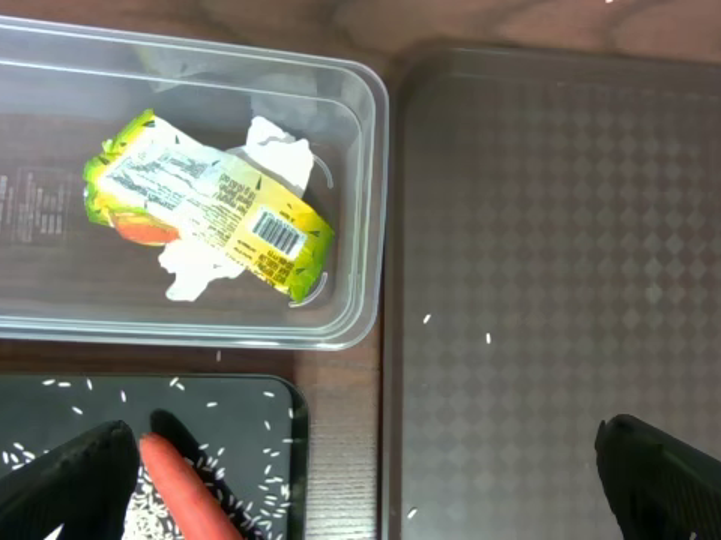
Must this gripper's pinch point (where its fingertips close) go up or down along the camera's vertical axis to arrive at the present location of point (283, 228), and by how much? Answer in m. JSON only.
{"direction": "up", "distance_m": 0.057}

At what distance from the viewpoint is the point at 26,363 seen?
0.291 metres

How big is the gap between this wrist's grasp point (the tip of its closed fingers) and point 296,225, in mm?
201

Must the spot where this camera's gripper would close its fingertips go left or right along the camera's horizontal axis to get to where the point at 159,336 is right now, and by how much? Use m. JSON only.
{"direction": "left", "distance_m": 0.089}

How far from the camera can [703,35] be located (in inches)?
14.09

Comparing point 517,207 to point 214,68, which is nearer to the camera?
point 214,68

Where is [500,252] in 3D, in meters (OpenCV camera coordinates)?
(0.095, -0.012, 0.328)

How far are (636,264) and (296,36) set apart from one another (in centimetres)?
28.1

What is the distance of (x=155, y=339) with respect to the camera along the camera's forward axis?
21.7 centimetres

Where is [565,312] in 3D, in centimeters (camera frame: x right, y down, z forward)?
(14.0, 2.9, 33.2)

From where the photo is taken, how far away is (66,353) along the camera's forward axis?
0.294m

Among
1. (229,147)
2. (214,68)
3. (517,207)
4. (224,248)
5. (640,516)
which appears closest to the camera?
(640,516)

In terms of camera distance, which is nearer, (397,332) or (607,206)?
(397,332)

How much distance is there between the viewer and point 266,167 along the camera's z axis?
0.284 metres

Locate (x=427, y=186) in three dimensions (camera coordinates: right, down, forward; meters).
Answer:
(0.045, -0.056, 0.325)

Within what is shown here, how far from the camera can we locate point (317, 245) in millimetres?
292

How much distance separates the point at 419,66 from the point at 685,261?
0.235 meters

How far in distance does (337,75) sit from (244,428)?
0.212 meters

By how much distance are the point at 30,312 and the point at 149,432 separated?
100mm

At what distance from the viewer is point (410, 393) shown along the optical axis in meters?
0.316

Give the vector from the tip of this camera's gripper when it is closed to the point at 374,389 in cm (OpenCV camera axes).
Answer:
(0.9, 4.3, 22.1)

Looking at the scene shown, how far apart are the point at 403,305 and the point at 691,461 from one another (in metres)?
0.249

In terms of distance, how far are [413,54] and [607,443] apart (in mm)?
298

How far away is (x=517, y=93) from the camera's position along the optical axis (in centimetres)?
33.7

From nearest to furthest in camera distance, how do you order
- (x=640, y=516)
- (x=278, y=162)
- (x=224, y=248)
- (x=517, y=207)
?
(x=640, y=516)
(x=224, y=248)
(x=278, y=162)
(x=517, y=207)

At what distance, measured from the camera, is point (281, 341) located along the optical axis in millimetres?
219
